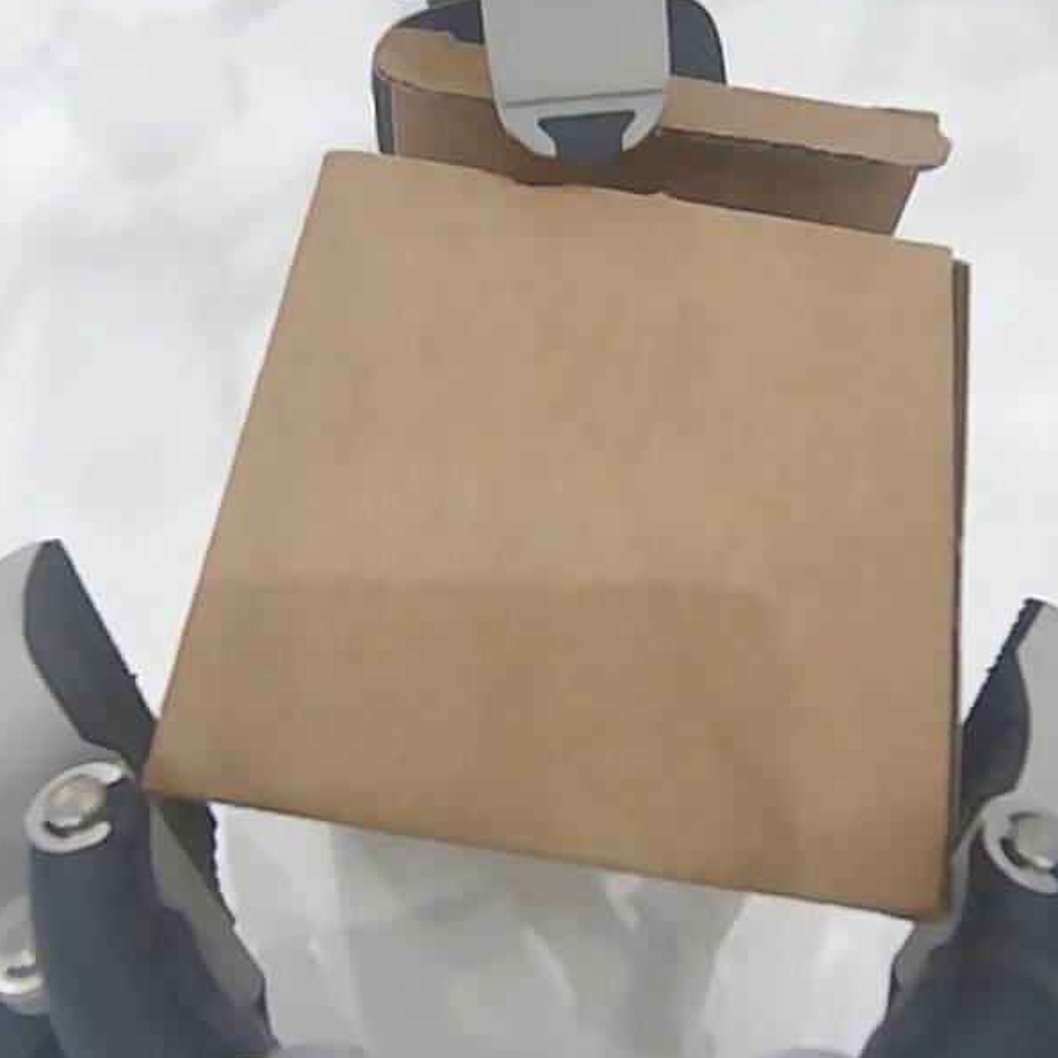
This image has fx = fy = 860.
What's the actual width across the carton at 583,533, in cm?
Looks like 8.2 centimeters.
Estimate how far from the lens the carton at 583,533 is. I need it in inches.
Depth: 3.7 inches.
